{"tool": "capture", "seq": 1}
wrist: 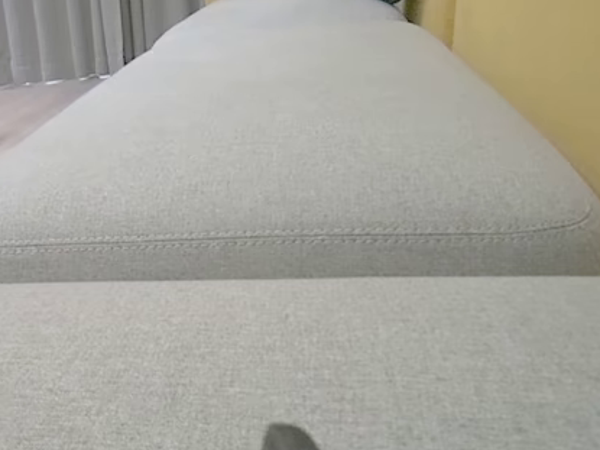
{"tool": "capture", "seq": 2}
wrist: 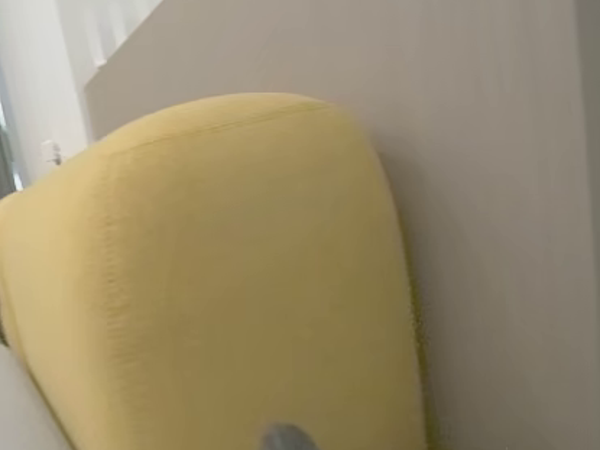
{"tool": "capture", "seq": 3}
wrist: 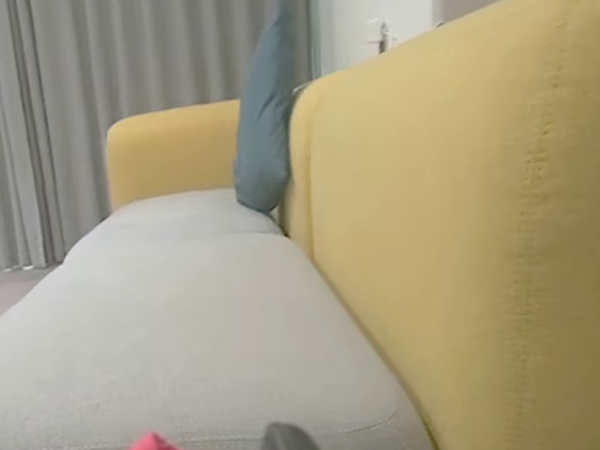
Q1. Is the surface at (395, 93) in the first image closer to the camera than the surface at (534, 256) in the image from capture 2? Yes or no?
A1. no

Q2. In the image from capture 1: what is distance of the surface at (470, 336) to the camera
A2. 28.2 centimeters

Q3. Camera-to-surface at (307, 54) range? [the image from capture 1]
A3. 106.5 centimeters

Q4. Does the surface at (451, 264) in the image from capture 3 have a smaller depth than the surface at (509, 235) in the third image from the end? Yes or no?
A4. no

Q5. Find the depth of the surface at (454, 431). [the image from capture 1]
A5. 21.7 centimeters

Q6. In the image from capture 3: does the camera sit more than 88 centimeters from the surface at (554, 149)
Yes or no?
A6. no

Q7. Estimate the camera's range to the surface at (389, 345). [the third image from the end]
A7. 27.4 centimeters

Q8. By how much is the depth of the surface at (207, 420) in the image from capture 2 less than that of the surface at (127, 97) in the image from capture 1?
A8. 25.1 centimeters

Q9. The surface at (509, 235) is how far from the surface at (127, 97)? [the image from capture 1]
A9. 49.3 centimeters

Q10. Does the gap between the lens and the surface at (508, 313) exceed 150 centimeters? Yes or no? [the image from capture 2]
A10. no

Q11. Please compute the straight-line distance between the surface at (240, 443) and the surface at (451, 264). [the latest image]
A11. 23.0 centimeters

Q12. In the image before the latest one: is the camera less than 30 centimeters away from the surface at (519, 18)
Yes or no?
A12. no

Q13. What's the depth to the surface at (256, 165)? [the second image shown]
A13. 64.0 centimeters

